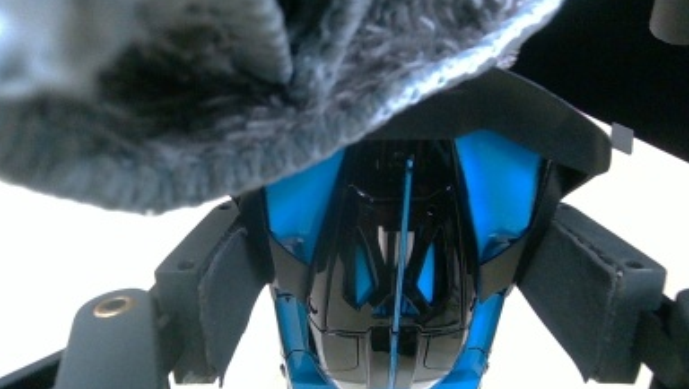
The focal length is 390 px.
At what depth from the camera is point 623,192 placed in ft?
1.05

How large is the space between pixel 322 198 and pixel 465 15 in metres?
0.04

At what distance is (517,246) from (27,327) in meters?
0.22

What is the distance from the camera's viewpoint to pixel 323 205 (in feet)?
0.25

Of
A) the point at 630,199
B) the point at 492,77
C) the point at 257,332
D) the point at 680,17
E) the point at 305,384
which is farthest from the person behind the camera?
the point at 630,199

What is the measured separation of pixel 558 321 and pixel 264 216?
0.06 metres

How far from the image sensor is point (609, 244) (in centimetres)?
7.0

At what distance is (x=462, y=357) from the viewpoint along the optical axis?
0.09m

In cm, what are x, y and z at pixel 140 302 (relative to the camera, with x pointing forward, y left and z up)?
(6.5, 3.4, -1.8)

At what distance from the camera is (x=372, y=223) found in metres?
0.08

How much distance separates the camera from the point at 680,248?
0.934 feet

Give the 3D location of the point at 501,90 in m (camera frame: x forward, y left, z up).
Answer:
(0.064, -0.026, 0.017)

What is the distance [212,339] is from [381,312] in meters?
0.03

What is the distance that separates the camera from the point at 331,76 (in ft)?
0.23

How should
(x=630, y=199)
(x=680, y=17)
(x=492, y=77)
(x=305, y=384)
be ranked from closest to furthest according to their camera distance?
(x=492, y=77) → (x=305, y=384) → (x=680, y=17) → (x=630, y=199)

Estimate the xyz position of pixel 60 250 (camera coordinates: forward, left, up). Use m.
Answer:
(0.210, 0.152, -0.030)

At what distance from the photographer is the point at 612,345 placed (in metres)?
0.07

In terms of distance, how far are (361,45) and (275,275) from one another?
5.1cm

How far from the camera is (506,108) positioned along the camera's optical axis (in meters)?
0.07

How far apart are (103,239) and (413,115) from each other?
8.46 inches

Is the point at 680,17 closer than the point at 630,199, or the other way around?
the point at 680,17

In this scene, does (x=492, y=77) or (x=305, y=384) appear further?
(x=305, y=384)

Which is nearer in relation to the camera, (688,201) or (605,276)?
(605,276)
